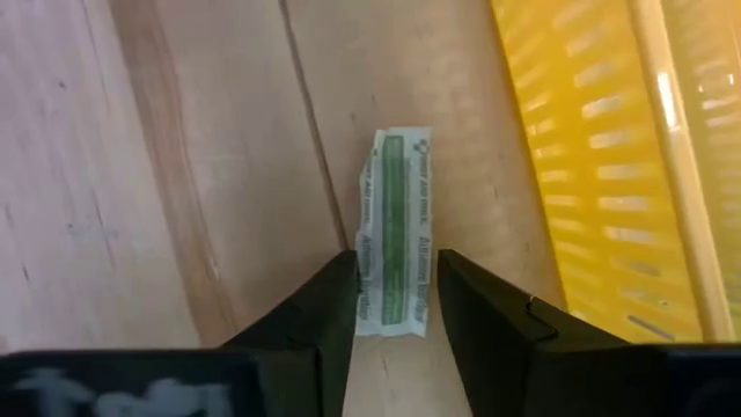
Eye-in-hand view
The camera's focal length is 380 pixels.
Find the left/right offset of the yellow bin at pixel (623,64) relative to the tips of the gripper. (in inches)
Maybe 1.4 inches right.
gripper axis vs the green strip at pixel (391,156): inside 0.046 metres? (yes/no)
yes
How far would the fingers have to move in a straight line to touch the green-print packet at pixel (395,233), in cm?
It's 1.5 centimetres.
